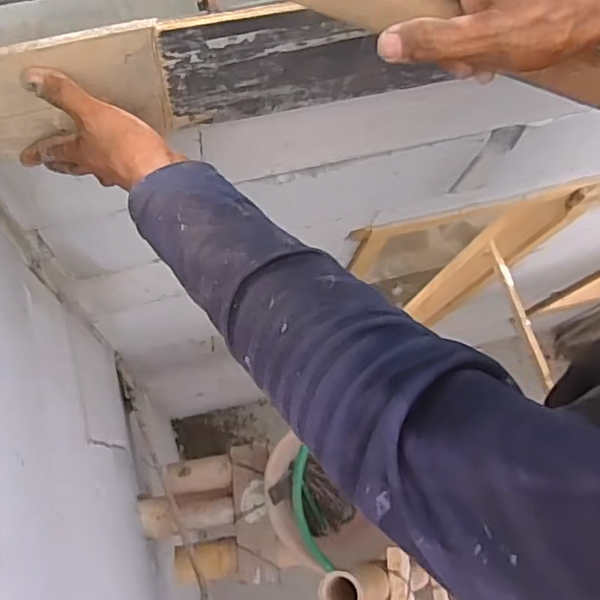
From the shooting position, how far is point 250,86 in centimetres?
51.7

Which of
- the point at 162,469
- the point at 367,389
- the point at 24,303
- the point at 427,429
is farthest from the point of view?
the point at 162,469

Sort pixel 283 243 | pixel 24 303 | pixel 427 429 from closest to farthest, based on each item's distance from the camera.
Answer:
pixel 427 429, pixel 283 243, pixel 24 303

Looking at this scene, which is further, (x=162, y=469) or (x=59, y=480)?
(x=162, y=469)

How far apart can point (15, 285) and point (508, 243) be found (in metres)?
1.181

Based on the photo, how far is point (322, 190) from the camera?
0.835 metres

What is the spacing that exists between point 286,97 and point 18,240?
0.352 metres

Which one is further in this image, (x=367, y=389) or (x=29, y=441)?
(x=29, y=441)

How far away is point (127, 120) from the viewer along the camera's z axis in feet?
1.387

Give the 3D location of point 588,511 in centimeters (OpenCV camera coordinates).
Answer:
(9.3, 6.8, 22.3)

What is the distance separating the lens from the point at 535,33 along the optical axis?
35.2cm

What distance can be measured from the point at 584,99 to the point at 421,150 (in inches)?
14.46

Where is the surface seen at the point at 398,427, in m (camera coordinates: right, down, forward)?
(0.042, 0.056, 0.291)

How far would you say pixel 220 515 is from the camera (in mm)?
1256

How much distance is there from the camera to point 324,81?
1.788 feet

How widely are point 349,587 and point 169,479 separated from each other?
611mm

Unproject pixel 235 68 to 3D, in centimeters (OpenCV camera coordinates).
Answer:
(-5.5, -19.6, 48.1)

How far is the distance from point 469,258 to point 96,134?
138.0 cm

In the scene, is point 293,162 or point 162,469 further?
point 162,469

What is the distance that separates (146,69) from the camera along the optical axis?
0.457m

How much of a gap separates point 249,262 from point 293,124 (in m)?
0.320

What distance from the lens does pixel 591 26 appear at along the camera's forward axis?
0.355m

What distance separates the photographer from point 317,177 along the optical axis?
784 millimetres
